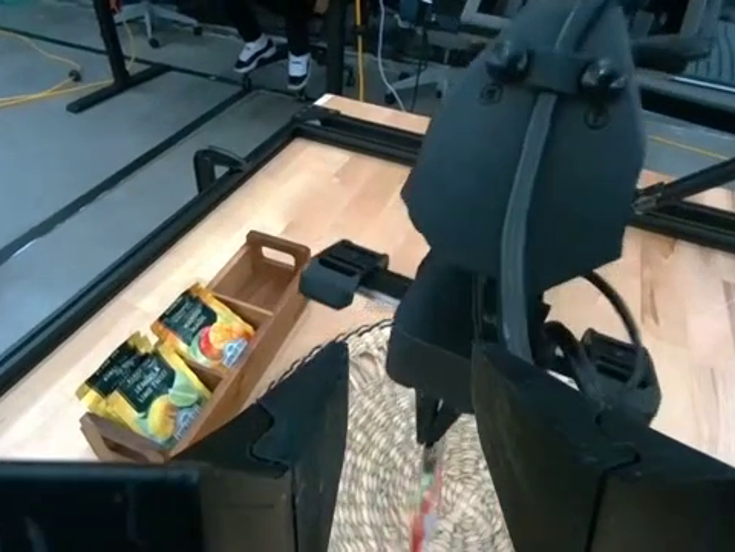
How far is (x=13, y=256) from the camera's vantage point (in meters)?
1.652

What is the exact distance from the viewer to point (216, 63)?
9.839 ft

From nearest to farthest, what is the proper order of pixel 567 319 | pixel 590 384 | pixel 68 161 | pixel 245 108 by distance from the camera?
pixel 590 384, pixel 567 319, pixel 68 161, pixel 245 108

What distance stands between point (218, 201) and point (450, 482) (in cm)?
44.2

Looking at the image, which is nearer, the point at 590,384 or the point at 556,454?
the point at 556,454

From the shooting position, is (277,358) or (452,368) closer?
(452,368)

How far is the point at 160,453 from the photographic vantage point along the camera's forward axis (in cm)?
34.7

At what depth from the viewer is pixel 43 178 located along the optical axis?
79.07 inches

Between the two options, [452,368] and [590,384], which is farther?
[590,384]

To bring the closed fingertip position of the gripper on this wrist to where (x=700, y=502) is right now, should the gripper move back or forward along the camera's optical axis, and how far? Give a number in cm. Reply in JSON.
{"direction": "back", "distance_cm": 6.6}

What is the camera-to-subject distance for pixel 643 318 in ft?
1.797

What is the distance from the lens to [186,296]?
1.438ft

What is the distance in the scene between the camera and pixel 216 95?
2.718 metres

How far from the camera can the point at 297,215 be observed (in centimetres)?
63.6

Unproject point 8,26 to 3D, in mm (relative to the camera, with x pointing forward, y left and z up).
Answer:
(3207, 2387, 1653)

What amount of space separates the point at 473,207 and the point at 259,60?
9.852 feet

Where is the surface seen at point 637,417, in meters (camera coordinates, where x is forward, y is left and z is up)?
(0.218, -0.117, -0.062)

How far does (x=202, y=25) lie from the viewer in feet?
11.061

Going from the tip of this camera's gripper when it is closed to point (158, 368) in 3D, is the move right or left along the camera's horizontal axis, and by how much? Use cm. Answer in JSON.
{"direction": "left", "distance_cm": 16.6}

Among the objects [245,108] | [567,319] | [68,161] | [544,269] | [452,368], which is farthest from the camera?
[245,108]

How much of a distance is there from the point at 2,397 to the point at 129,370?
14.9 cm

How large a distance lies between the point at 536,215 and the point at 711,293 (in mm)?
560

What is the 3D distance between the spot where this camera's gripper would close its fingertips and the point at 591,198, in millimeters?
81

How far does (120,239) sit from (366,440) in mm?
1649

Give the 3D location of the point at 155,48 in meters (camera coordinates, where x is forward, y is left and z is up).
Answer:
(3.113, 1.352, 1.447)

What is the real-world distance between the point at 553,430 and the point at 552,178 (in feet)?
0.323

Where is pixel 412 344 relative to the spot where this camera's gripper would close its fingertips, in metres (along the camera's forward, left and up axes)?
(0.088, -0.011, -0.007)
